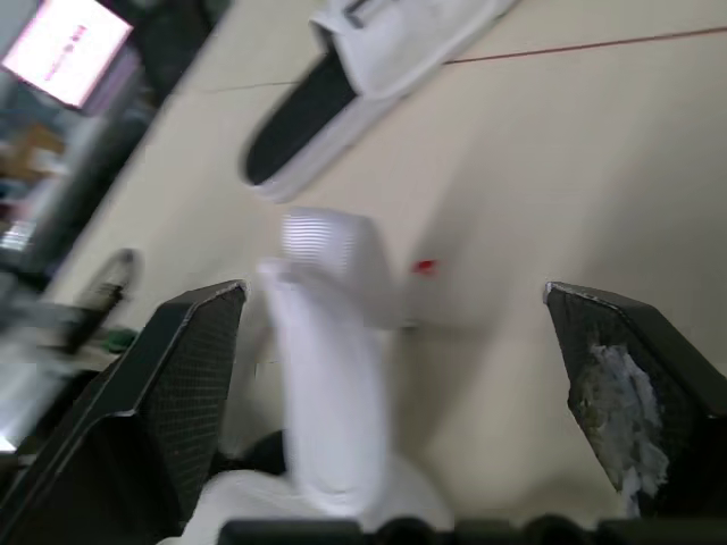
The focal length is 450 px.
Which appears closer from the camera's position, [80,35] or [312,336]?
[312,336]

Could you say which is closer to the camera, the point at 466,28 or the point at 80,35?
the point at 466,28

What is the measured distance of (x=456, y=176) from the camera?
0.733ft

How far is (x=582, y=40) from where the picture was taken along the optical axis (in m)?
0.210

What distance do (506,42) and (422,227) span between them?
0.119 meters

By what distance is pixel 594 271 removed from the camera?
15.9 centimetres

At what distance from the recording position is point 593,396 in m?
0.082

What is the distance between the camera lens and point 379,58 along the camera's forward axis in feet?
0.858

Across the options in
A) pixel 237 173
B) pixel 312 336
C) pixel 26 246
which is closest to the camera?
pixel 312 336

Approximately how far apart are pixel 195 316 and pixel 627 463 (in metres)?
0.076

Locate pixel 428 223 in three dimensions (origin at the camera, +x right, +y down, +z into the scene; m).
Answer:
(0.031, -0.026, 0.221)

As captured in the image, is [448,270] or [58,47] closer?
[448,270]

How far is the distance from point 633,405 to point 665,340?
1.2 cm

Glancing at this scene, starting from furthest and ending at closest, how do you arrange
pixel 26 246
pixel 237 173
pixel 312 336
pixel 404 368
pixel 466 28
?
1. pixel 26 246
2. pixel 237 173
3. pixel 466 28
4. pixel 404 368
5. pixel 312 336

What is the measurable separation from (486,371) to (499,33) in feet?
0.640

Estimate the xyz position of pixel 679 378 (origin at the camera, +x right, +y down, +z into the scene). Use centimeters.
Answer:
(4.4, 1.4, 6.1)

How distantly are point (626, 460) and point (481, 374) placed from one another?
0.326 ft

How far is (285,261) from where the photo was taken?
0.352 ft

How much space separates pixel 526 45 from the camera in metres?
0.232

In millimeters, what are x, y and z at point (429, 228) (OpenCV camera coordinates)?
(32, -23, 219)

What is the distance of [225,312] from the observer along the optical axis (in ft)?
0.314

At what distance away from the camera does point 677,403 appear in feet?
0.198

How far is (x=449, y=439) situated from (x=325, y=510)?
66mm
